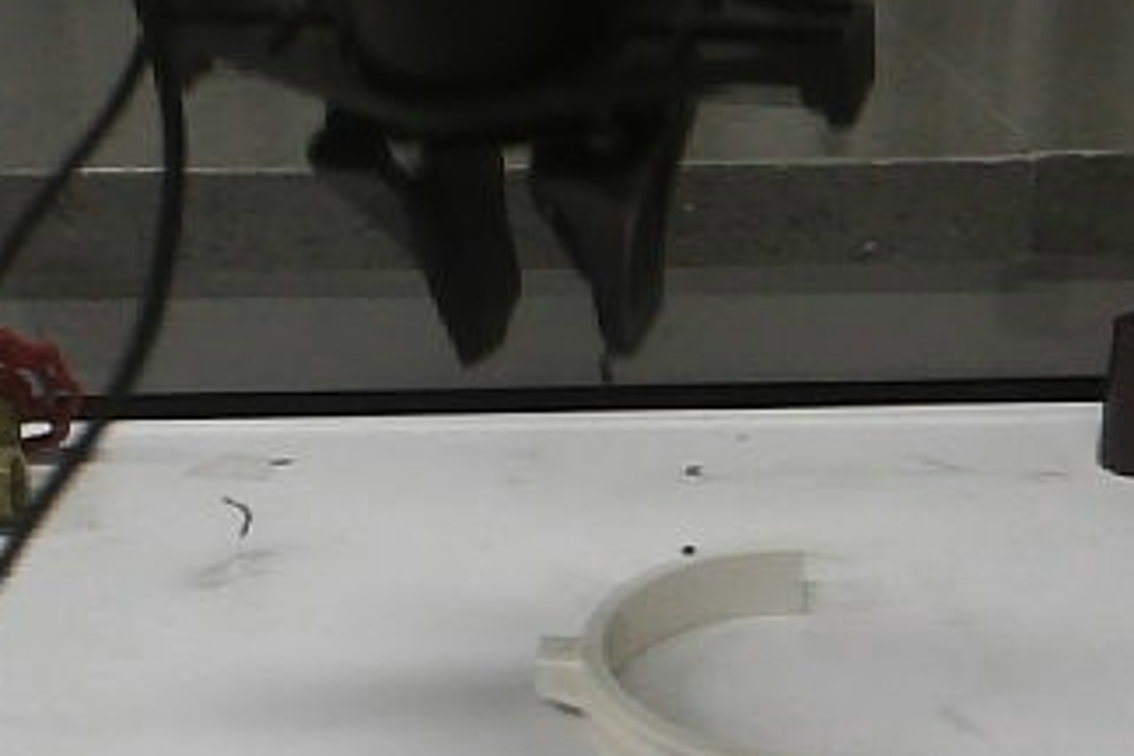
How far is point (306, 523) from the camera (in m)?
0.58
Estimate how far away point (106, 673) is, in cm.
48.3
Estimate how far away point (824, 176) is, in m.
0.62
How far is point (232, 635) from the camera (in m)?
0.50
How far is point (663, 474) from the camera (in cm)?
61.4
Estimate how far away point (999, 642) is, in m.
0.49
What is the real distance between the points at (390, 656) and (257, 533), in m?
0.10
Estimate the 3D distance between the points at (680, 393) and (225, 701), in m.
0.26
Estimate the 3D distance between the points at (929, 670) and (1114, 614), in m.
0.07
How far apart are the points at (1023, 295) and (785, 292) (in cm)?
9.0
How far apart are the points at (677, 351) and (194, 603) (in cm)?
22.8
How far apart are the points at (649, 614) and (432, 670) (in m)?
0.06
